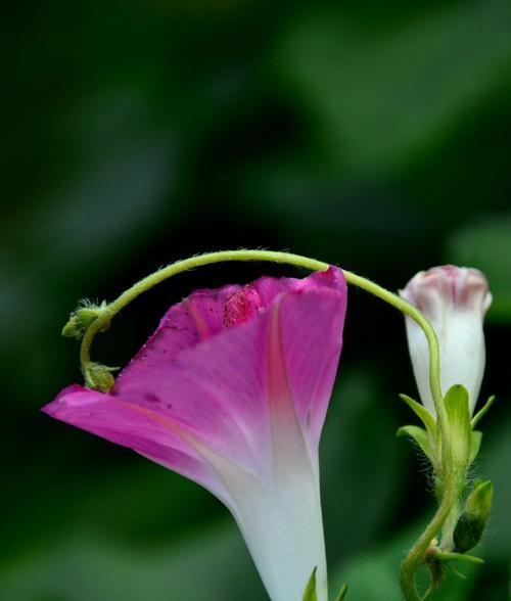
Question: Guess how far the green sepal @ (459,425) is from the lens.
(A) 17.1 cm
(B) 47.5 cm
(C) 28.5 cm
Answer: C

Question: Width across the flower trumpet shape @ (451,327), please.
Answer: 1.5 cm

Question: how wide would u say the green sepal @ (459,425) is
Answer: 0.4 cm

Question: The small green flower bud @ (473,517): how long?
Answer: 1.4 cm

